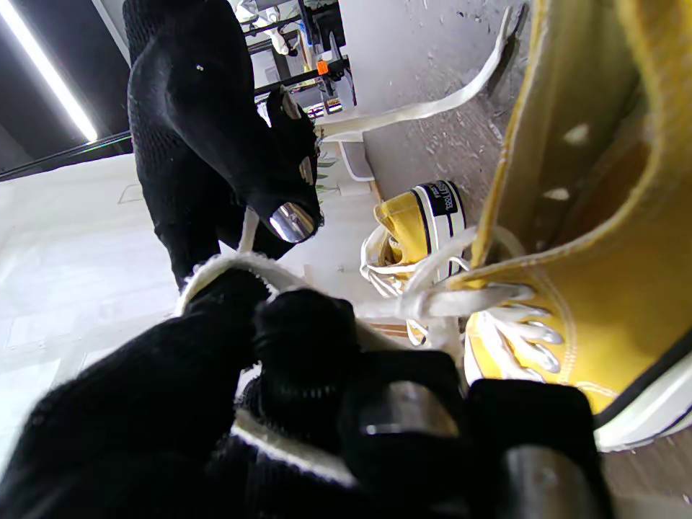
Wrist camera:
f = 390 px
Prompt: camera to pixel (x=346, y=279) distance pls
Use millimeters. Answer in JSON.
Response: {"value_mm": 614}

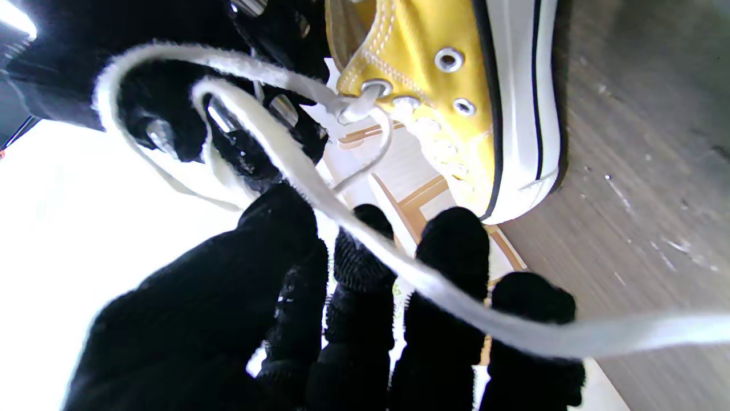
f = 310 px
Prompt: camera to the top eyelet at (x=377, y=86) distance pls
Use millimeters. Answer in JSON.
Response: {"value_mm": 112}

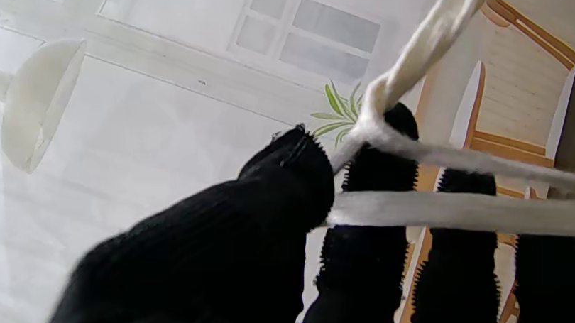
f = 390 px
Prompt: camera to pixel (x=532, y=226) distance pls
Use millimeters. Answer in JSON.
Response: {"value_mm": 89}

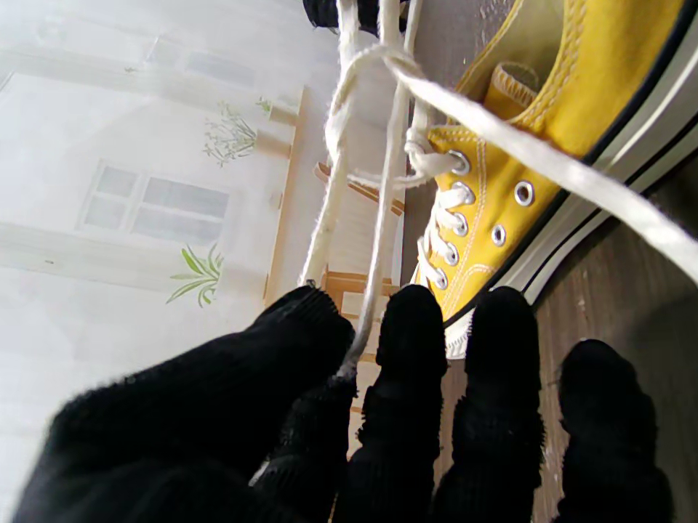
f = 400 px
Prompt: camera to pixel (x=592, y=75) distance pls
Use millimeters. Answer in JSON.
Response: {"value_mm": 96}

